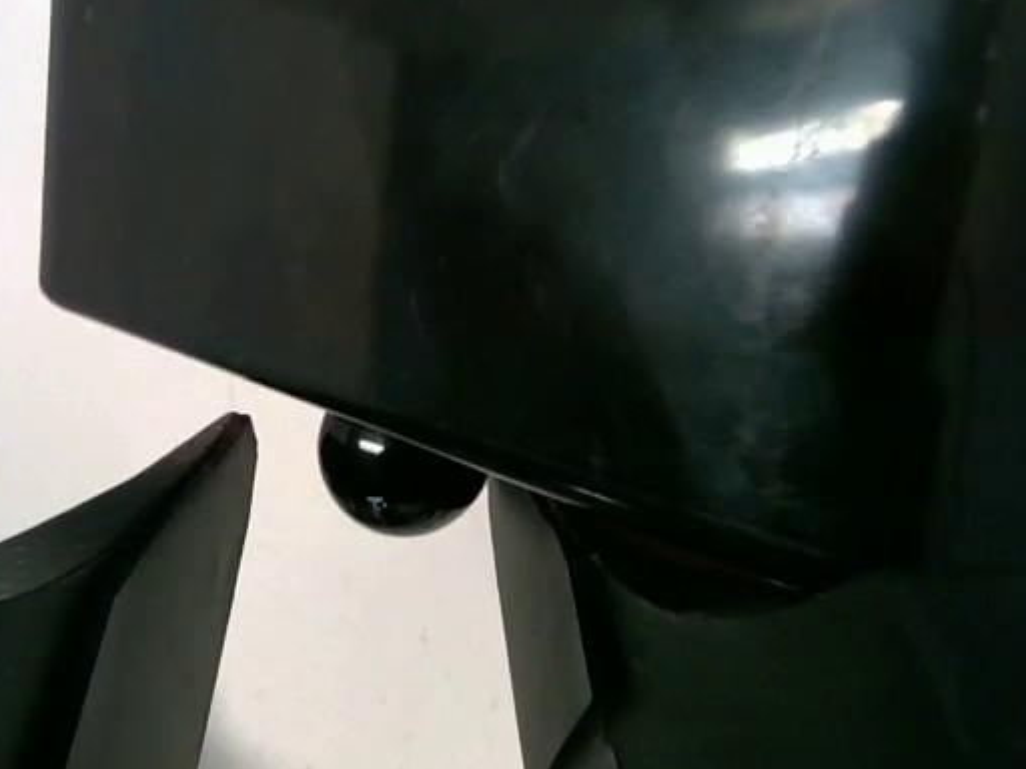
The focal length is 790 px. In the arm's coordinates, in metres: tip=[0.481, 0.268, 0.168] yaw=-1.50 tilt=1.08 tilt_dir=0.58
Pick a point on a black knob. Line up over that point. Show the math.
Black knob: at (405, 491)
Where the gripper would land: (370, 435)
Error right in the image ~ 0.019 m
Error up in the image ~ -0.006 m
Image right, in the arm's axes = (cos(yaw), sin(yaw)) = (cos(-1.50), sin(-1.50)) = (0.071, -0.997)
Image up, in the arm's axes = (-sin(yaw), cos(yaw)) = (0.997, 0.071)
Move = error right * image right + error up * image up = 0.019 * (0.071, -0.997) + (-0.006) * (0.997, 0.071) = (-0.005, -0.019) m
New position = tip + move = (0.481, 0.268) + (-0.005, -0.019) = (0.476, 0.249) m
Distance to move = sqrt((-0.005)**2 + (-0.019)**2) = 0.01965 m
Already lined up (within 0.02 m)? 0.01965 < 0.02, so yes
